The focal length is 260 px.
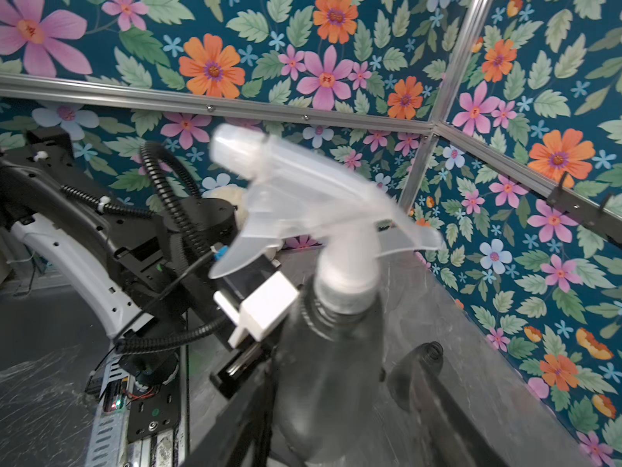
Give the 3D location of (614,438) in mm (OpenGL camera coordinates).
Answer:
(599, -379, -468)

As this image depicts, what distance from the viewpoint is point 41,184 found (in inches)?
12.16

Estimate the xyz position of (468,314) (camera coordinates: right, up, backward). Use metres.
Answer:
(0.471, -0.225, -0.744)

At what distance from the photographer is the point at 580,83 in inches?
18.17

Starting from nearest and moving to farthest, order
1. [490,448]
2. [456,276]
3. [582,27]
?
[490,448], [582,27], [456,276]

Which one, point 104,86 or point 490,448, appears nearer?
point 490,448

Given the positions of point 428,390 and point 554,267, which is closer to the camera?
point 428,390

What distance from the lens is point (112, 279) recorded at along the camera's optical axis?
305 mm

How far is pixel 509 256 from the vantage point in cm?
62.5

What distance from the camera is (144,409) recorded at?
1.579ft

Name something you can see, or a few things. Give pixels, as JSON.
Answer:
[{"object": "collar", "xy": [347, 282]}]

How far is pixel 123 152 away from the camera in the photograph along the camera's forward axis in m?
0.588

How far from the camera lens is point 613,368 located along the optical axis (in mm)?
463

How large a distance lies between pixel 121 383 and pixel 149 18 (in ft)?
1.976

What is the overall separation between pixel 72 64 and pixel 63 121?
0.105 m

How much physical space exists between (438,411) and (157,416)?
0.554 metres

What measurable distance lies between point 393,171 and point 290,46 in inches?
18.64

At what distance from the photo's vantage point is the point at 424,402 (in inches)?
3.07
